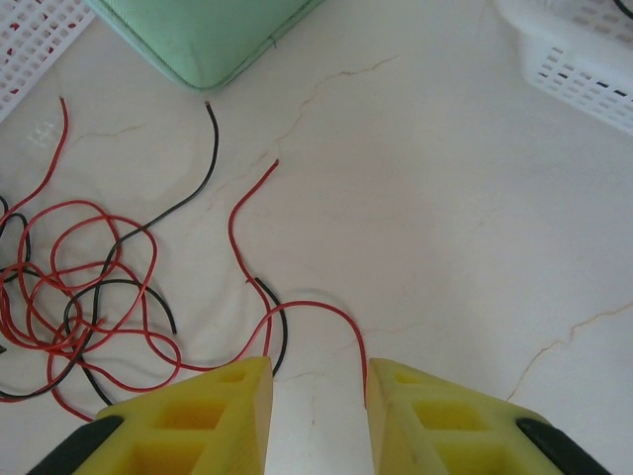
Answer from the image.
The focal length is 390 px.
Measured from the camera, the closer of the surface at (x=161, y=328) and the surface at (x=503, y=337) is the surface at (x=503, y=337).
From where the picture was taken, the surface at (x=357, y=304) is about 291 millimetres away.
Of the surface at (x=340, y=207) and the surface at (x=18, y=282), the shallower in depth is the surface at (x=340, y=207).
The surface at (x=340, y=207) and the surface at (x=313, y=243) sit about 36 millimetres from each other.
